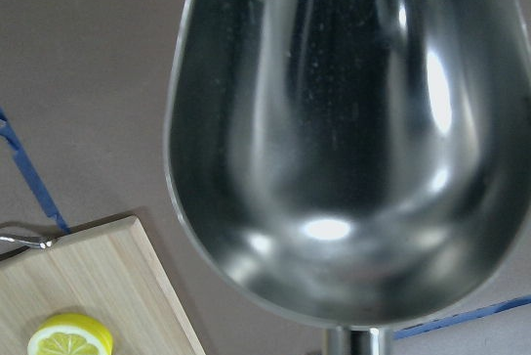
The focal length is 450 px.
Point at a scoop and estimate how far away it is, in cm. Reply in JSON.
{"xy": [352, 136], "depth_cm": 12.6}
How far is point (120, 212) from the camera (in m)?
0.34
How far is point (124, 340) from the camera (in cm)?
36.8
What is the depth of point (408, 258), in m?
0.10
